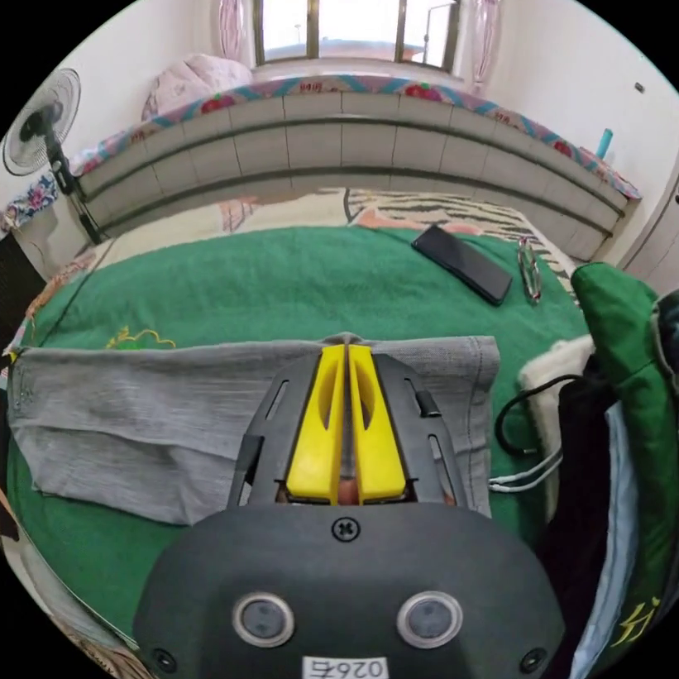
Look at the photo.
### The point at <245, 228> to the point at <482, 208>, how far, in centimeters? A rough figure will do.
52 cm

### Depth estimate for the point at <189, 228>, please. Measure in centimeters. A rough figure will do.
44 cm

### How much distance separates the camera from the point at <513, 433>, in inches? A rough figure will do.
7 in

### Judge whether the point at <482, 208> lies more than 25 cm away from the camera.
yes

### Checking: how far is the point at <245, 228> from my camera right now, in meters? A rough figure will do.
0.40 m

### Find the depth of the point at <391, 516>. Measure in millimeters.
44 mm

